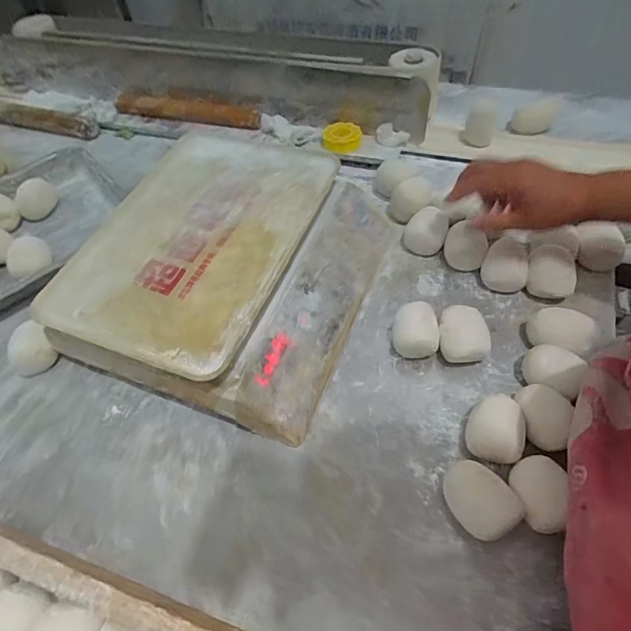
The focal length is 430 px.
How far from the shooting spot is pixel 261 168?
22.88 inches

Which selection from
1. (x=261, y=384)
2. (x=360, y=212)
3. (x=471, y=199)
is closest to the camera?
(x=261, y=384)

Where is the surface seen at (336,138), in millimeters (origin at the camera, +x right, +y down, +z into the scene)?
(35, -291, 705)

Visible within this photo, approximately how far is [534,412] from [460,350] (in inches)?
3.60

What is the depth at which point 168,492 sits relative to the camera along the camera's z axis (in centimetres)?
43.1

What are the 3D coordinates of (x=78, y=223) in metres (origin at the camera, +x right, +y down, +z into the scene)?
(-0.370, -0.144, 0.672)

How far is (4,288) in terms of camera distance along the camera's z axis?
1.887ft

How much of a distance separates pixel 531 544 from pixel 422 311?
23.9 cm

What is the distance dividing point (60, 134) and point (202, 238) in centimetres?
53.7

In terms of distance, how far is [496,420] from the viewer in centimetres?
41.2

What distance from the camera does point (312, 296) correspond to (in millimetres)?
486

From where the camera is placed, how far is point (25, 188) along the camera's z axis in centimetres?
63.2

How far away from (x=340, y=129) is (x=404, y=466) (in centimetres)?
53.9

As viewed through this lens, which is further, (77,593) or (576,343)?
(576,343)

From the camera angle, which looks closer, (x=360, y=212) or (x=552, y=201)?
(x=552, y=201)

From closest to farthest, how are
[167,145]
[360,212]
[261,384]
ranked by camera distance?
1. [261,384]
2. [360,212]
3. [167,145]

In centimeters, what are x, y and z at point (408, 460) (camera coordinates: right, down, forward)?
(9.3, 14.5, 43.0)

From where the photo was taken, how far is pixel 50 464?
0.454 meters

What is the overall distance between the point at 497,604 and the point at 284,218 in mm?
429

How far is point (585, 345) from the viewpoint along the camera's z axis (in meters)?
0.450

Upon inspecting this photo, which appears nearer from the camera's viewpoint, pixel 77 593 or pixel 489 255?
pixel 77 593

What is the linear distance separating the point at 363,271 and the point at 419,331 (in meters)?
0.128

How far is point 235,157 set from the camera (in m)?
0.599
